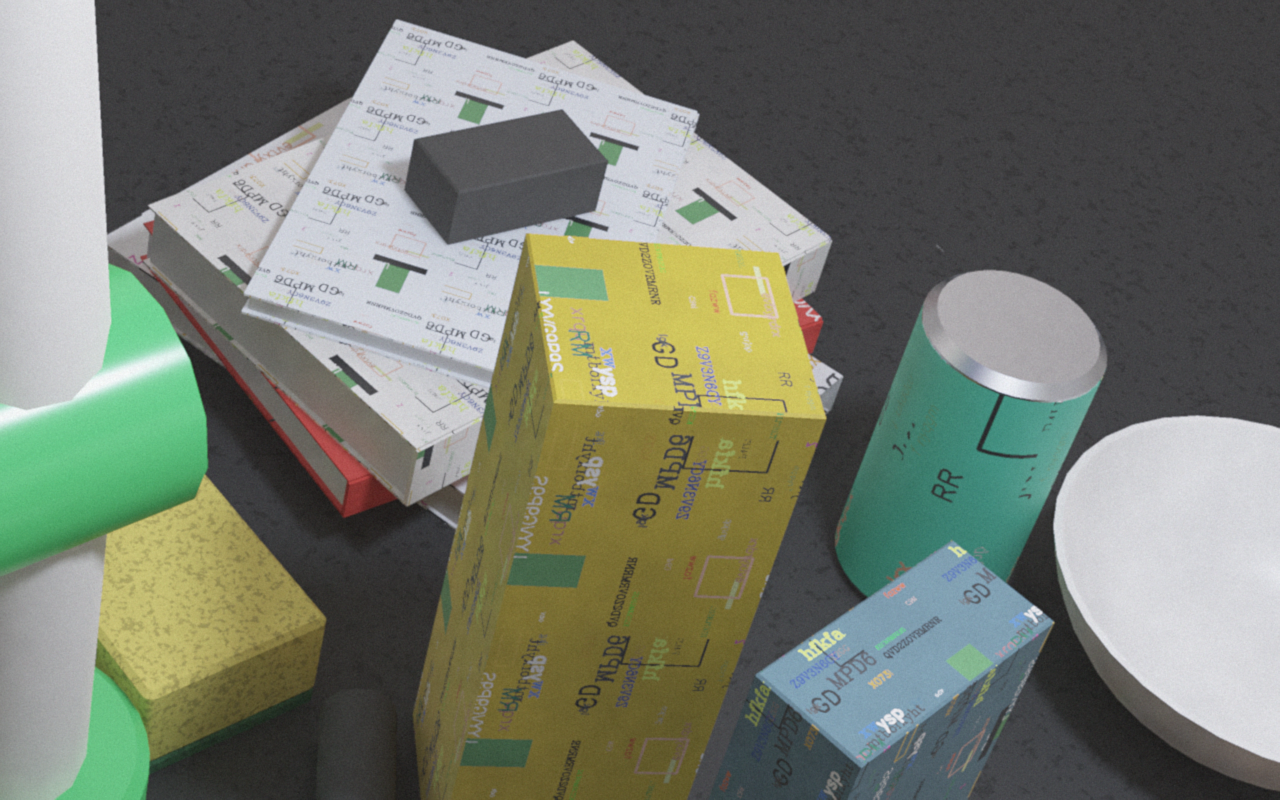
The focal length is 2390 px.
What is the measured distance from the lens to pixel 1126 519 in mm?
908

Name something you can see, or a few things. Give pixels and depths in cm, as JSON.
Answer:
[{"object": "box", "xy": [615, 521], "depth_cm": 64.4}]

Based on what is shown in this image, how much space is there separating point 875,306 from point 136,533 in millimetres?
364

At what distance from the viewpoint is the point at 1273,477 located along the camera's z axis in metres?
0.92

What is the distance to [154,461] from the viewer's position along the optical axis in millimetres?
614

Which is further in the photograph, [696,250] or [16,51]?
[696,250]

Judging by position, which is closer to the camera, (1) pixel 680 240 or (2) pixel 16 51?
(2) pixel 16 51

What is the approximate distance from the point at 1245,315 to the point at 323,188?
0.43 meters

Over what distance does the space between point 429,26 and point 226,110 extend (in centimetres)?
12.1

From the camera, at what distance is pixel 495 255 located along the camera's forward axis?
34.07 inches

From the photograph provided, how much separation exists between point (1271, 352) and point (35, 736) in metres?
0.60

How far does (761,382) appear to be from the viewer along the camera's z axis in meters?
0.63

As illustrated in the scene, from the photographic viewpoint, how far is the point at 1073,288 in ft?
3.45

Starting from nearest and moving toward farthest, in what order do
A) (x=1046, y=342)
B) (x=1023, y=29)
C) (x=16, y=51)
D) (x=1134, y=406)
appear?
(x=16, y=51) → (x=1046, y=342) → (x=1134, y=406) → (x=1023, y=29)

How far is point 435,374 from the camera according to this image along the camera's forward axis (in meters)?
0.83

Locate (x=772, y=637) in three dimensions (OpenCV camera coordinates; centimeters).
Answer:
(4.8, 8.5, 85.7)

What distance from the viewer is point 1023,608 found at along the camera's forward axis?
635 mm

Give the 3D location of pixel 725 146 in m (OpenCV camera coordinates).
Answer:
(0.038, -0.114, 1.073)
